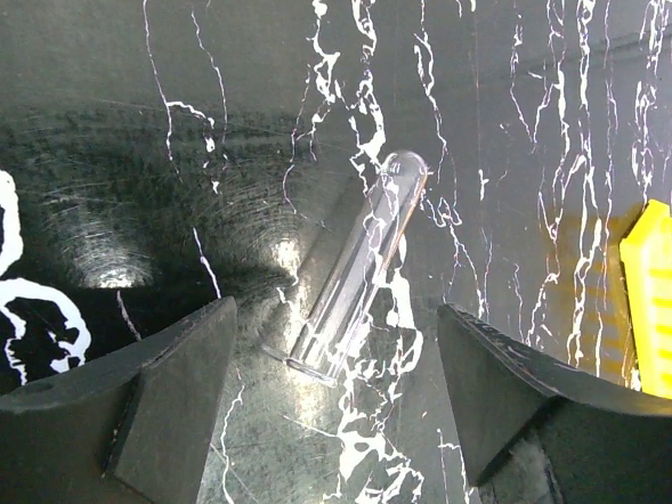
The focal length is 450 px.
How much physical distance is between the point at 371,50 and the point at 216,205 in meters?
0.094

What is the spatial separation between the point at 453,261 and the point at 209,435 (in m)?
0.149

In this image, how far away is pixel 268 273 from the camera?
16.3cm

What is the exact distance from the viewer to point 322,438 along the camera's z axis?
0.186 metres

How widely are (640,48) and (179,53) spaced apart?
0.389 m

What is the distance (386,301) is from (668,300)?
1.078 feet

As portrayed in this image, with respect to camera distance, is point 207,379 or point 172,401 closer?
point 172,401

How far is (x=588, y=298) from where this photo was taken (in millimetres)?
341

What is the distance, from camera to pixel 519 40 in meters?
0.250

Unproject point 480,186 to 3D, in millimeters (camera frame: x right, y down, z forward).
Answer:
(78, -35, 239)

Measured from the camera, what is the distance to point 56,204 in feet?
0.392

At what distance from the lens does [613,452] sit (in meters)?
0.056

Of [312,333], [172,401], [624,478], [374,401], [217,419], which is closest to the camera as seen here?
[624,478]

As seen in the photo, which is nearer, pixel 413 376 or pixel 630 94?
pixel 413 376

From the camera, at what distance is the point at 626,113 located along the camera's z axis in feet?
1.165

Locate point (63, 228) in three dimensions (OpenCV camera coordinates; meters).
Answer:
(-0.075, -0.006, 0.121)

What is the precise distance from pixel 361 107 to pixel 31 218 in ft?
0.403

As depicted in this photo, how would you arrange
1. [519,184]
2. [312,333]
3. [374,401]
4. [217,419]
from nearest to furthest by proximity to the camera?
[217,419] → [312,333] → [374,401] → [519,184]

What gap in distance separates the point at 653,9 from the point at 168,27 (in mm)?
418

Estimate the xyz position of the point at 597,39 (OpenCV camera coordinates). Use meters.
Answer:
(0.184, -0.150, 0.310)

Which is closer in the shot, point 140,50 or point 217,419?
point 140,50

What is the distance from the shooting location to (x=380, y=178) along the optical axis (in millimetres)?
193

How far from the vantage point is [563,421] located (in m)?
0.068
